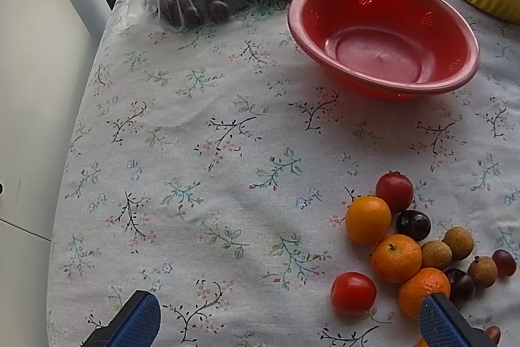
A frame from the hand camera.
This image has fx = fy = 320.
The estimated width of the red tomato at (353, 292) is 33 mm.
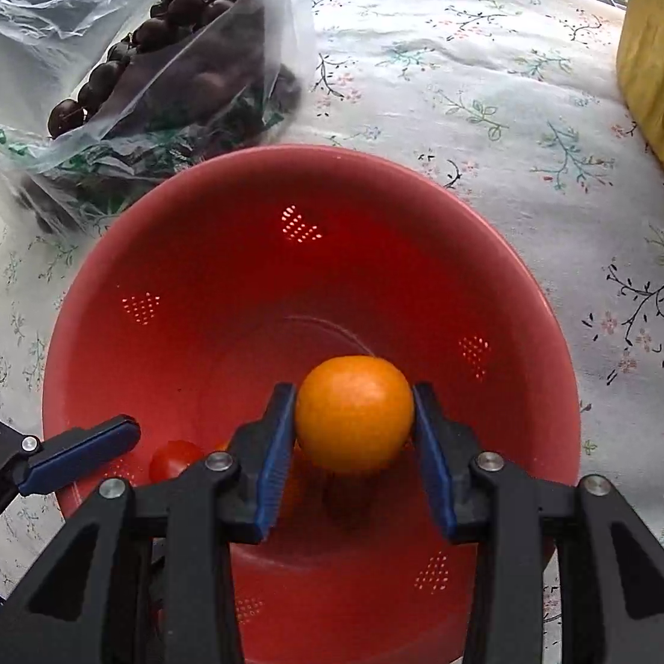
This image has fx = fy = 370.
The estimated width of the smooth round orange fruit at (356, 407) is 35 mm.
